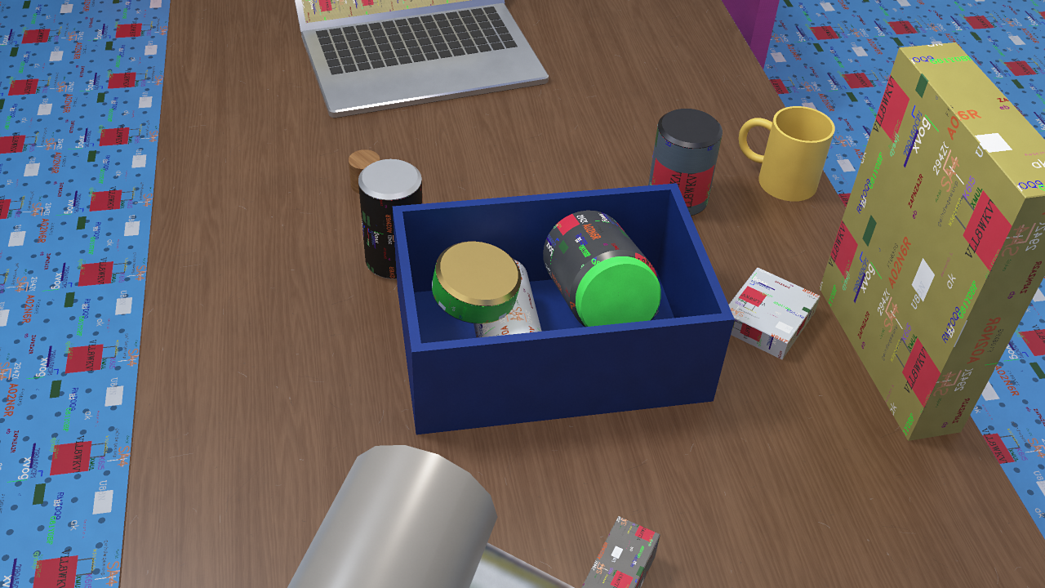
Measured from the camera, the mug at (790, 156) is 1264 millimetres away.
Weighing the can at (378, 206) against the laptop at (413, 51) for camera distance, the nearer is the can.
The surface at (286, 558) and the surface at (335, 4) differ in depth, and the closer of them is the surface at (286, 558).
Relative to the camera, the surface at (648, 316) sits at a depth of 1033 millimetres.
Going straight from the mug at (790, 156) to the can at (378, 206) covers 496 millimetres.
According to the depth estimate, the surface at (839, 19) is 3202 millimetres from the camera.
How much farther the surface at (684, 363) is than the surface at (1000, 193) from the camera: 166 millimetres.
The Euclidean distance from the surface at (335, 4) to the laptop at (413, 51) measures 141 millimetres.
